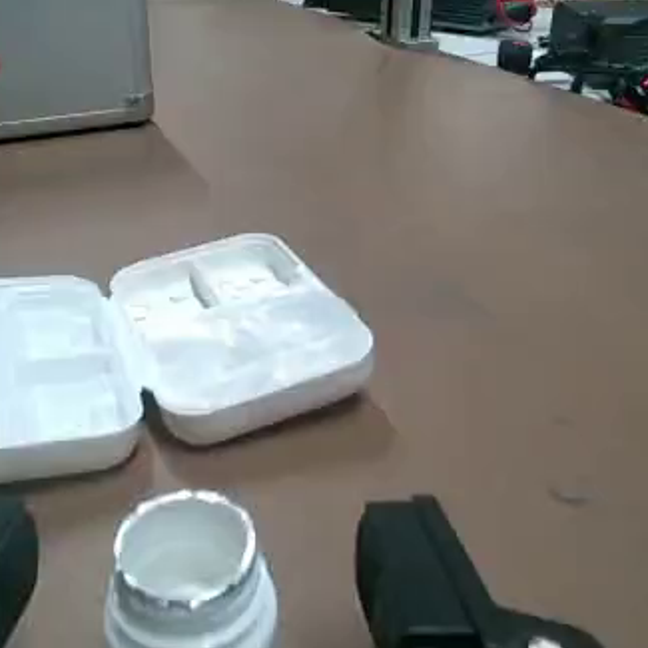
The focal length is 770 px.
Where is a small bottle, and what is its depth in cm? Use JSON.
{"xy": [190, 609], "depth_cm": 13.1}
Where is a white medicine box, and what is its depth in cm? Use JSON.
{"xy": [16, 375], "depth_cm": 25.7}
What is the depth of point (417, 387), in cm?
27.2
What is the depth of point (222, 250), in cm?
33.1
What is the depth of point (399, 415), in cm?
25.8
